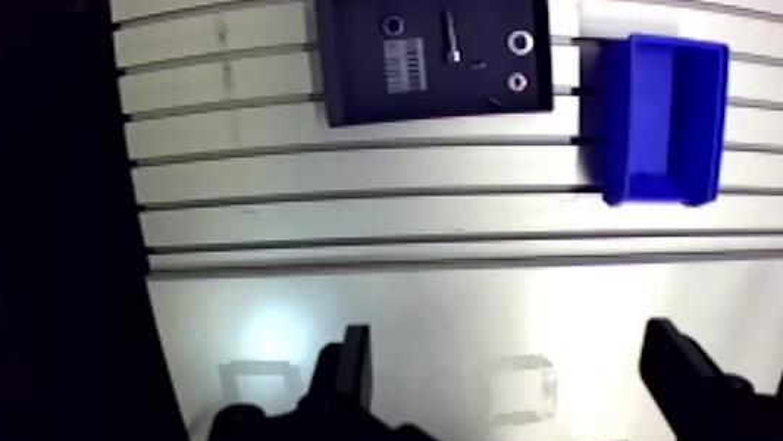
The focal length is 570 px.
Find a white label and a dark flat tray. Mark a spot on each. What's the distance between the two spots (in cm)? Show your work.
White label: pixel (404, 58), depth ~ 50.0 cm
Dark flat tray: pixel (354, 96), depth ~ 51.4 cm
Gap in the image plane ~ 5.8 cm
Depth gap = 51.4 - 50.0 = 1.4 cm
Distance = sqrt(gap in the image plane**2 + depth gap**2) = sqrt(5.8**2 + 1.4**2) = 6.0 cm
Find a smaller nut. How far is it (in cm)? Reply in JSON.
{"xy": [390, 21], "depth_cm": 48.0}
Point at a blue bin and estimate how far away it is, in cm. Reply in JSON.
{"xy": [607, 119], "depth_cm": 51.3}
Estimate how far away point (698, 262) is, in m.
0.576
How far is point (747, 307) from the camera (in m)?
0.597
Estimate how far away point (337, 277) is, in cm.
58.3
